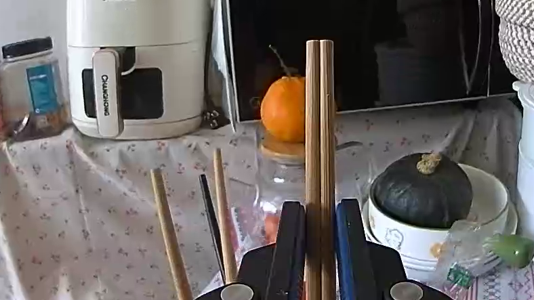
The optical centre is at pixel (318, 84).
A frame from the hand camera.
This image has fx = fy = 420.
Operator: In the camera's frame, with x right, y down, z forward, what is the (x, y, z) position of the dark squash in cm?
Robot: (9.6, 8.1, 38.9)
